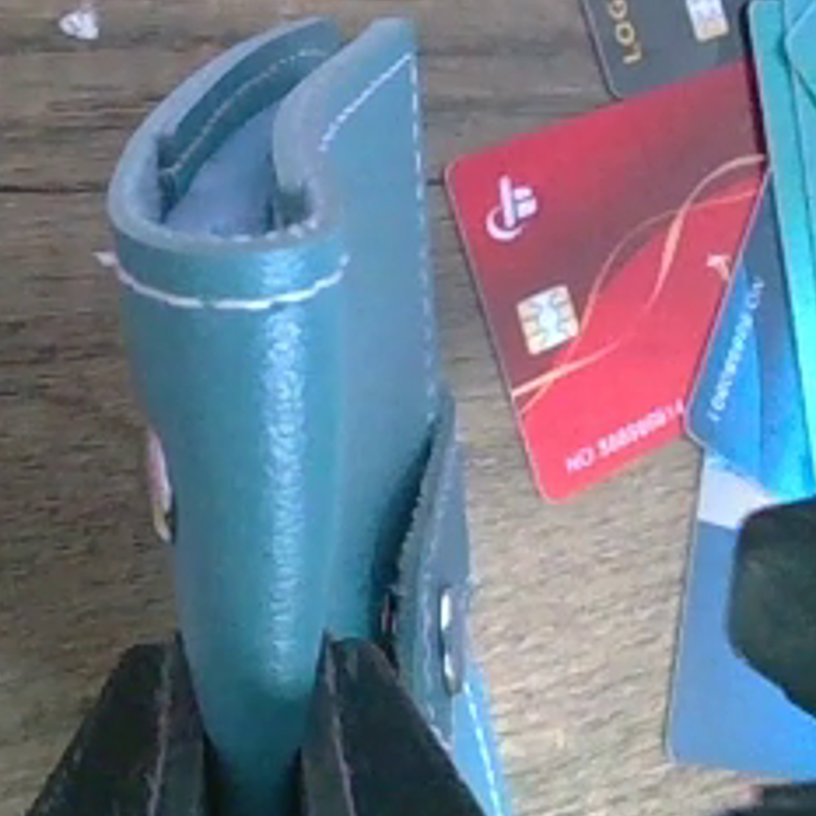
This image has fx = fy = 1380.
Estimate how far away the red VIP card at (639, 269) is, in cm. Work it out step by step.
Actual size ≈ 5.0 cm
Endpoints: (589, 113), (683, 407)
Apparent size = √((683 − 589)² + (407 − 113)²) = 309 px
Depth = focal length × actual size / apparent size = 1380 × 5.0 / 309 = 22.3 cm
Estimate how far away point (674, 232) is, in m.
0.225
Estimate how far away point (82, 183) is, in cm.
17.4
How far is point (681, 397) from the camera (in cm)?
22.2
